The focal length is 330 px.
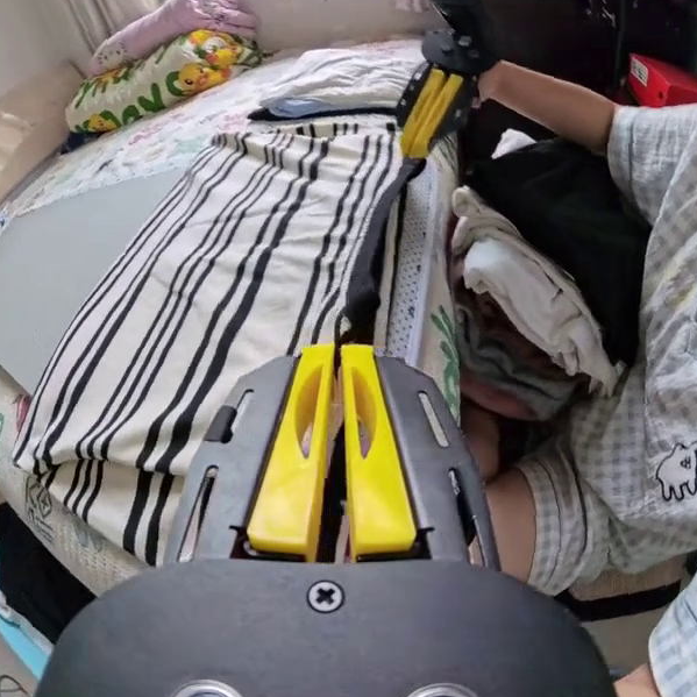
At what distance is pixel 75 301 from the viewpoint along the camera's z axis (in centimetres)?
53.2

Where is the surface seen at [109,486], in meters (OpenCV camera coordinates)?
(-0.279, 0.165, 0.303)

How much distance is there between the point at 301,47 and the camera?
1.841 metres

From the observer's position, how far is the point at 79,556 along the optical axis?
0.272 m

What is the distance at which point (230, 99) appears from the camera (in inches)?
46.40

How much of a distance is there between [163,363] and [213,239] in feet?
0.799

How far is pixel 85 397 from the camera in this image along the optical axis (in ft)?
1.228

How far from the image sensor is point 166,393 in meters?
0.362

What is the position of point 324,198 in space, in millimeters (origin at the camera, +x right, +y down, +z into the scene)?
(-40, -253, 518)

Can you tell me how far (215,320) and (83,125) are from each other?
9.077ft

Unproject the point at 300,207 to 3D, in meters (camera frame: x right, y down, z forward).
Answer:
(-0.079, -0.237, 0.518)

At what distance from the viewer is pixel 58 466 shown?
1.052 feet

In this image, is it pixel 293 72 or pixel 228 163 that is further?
pixel 293 72

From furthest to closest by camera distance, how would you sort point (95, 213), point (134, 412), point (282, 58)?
point (282, 58), point (95, 213), point (134, 412)

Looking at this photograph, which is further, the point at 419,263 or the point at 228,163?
the point at 228,163

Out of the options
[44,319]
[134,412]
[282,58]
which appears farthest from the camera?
[282,58]

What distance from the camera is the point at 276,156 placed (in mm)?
634

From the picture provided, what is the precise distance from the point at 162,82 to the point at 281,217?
1971 mm

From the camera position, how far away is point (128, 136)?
131.3 cm

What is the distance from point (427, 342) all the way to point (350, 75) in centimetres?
94.4

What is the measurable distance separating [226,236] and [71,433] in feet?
1.281

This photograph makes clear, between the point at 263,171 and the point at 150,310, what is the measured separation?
37.8cm

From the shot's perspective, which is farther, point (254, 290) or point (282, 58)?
point (282, 58)
